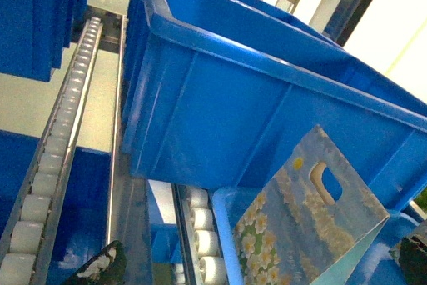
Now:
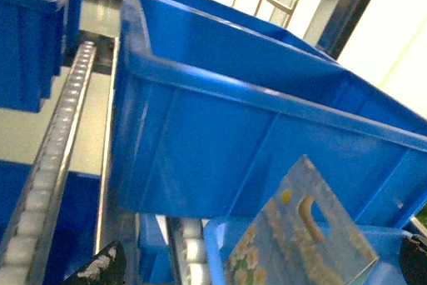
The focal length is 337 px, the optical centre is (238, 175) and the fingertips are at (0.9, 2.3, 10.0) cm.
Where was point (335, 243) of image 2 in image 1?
[347, 204]
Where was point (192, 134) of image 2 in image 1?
[207, 101]
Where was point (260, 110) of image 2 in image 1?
[274, 80]
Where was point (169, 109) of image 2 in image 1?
[187, 73]
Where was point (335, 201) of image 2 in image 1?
[347, 166]
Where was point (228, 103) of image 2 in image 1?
[244, 71]
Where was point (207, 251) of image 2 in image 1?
[215, 219]
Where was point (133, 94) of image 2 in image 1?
[152, 58]
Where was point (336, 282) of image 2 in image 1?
[347, 239]
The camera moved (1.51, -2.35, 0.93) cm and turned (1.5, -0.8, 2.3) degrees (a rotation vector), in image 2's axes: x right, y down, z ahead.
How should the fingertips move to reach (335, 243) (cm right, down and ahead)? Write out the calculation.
Match in image 1: (347, 204)
Lens distortion: small
Corrected for the turn = (347, 204) rotated by (-1.5, 0.8, -2.3) degrees = (354, 209)
Disparity in y = 209 - 243 = -34 px
Pixels from centre = 209 - 175 = 34 px
Depth = (focal length × move down - pixels from centre × move ahead) / disparity = (337 × (-2.35) - 34 × 0.93) / (-34) = (-791.95 - 31.62) / (-34) = -823.57 / (-34) = 24.2 cm
Right of the camera = (x - centre x) × depth / focal length = (335 - 238) × 24.2 / 337 = 7.0 cm
Down from the camera = (y - centre y) × depth / focal length = (243 - 175) × 24.2 / 337 = 4.9 cm
Offset = (right, down, depth) - fingertips = (7.0, 4.9, 24.2) - (0.9, 2.3, 10.0) = (6.1, 2.6, 14.2) cm
Between the fingers? no
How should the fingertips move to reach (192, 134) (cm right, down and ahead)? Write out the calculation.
Match in image 1: (207, 101)
Lens distortion: small
Corrected for the turn = (207, 101) rotated by (-1.5, 0.8, -2.3) degrees = (209, 111)
Disparity in y = 111 - 134 = -23 px
Pixels from centre = 111 - 175 = -64 px
Depth = (focal length × move down - pixels from centre × move ahead) / disparity = (337 × (-2.35) - (-64) × 0.93) / (-23) = (-791.95 - (-59.52)) / (-23) = -732.43 / (-23) = 31.8 cm
Right of the camera = (x - centre x) × depth / focal length = (192 - 238) × 31.8 / 337 = -4.3 cm
Down from the camera = (y - centre y) × depth / focal length = (134 - 175) × 31.8 / 337 = -3.9 cm
Offset = (right, down, depth) - fingertips = (-4.3, -3.9, 31.8) - (0.9, 2.3, 10.0) = (-5.2, -6.2, 21.8) cm
Between the fingers? no
